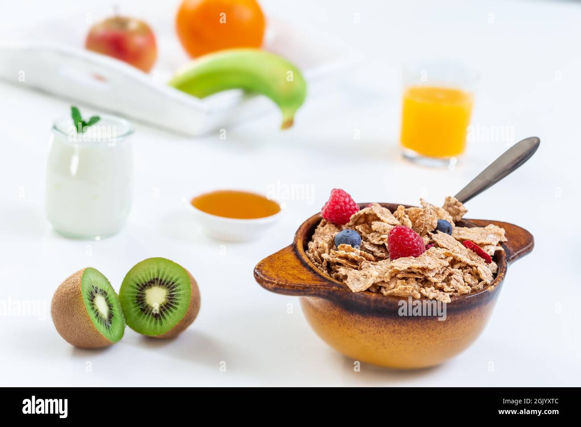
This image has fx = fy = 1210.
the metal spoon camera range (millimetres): 854
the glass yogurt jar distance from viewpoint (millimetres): 914
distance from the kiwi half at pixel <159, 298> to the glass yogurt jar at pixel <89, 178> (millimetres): 160
